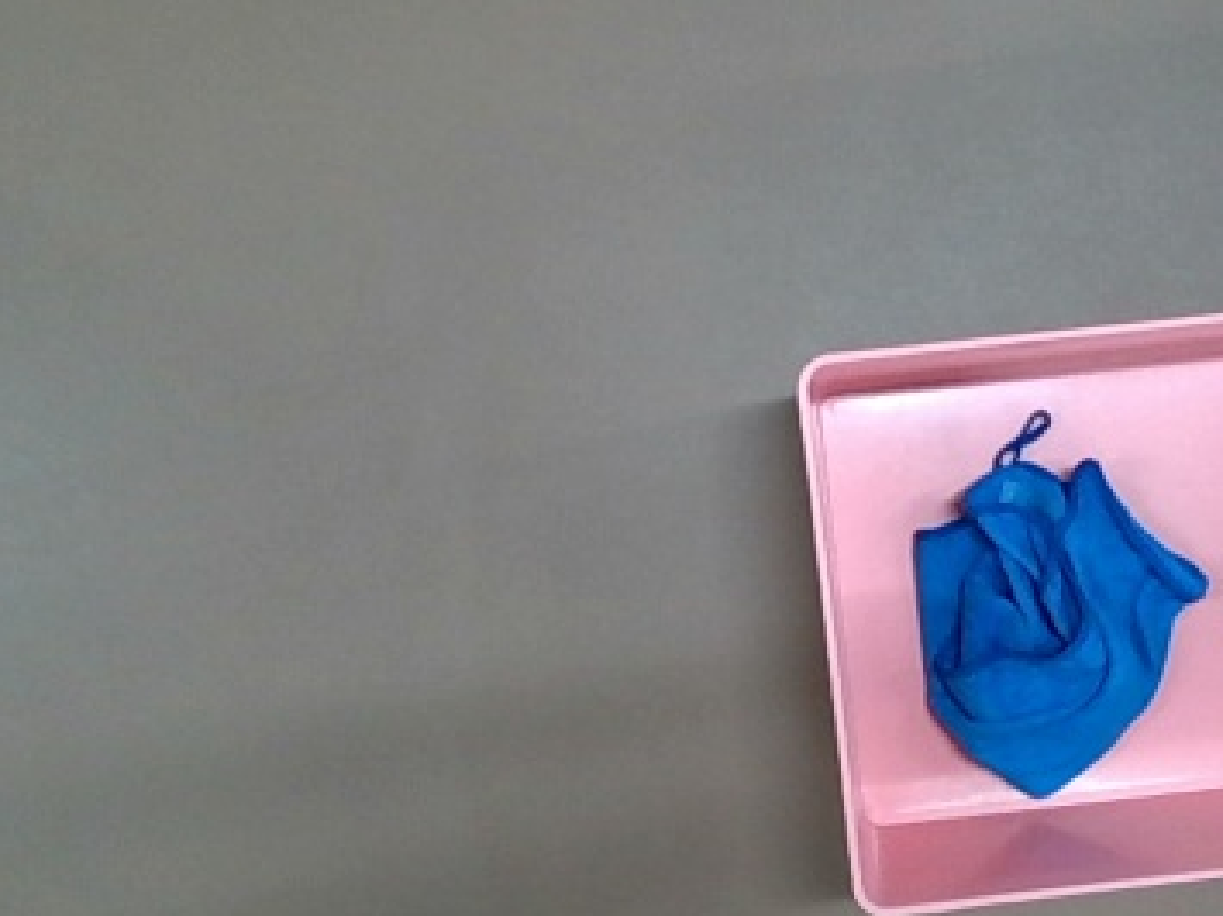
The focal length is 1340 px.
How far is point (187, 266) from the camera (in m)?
0.64
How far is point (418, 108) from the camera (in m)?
0.64
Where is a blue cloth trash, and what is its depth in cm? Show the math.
Position in the image: (1049, 597)
Endpoints: (938, 714), (1133, 520)
Size in pixels = √((1133 − 938)² + (714 − 520)²) = 275 px
Actual size ≈ 13.1 cm
Depth = focal length × actual size ÷ size in pixels = 1340 × 13.1 ÷ 275 = 63.8 cm
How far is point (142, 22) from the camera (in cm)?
63.1
